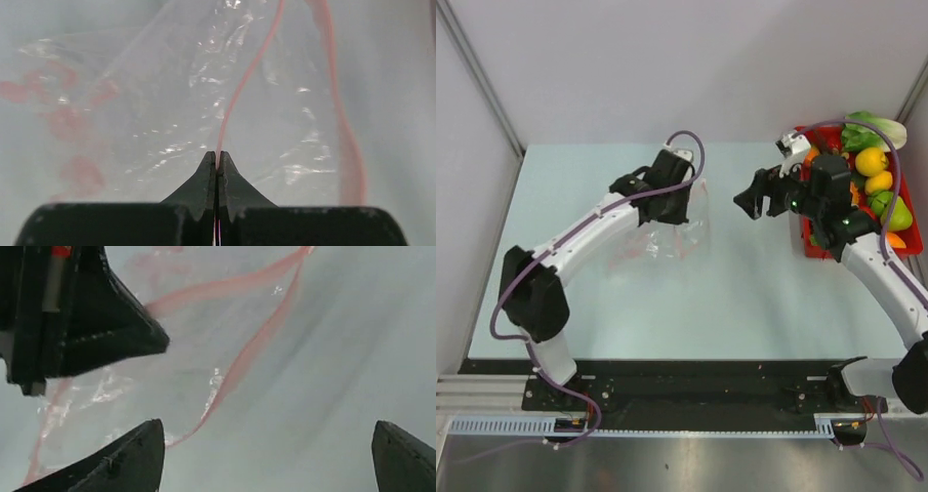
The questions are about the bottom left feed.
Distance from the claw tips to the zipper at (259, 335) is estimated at 0.336 m.
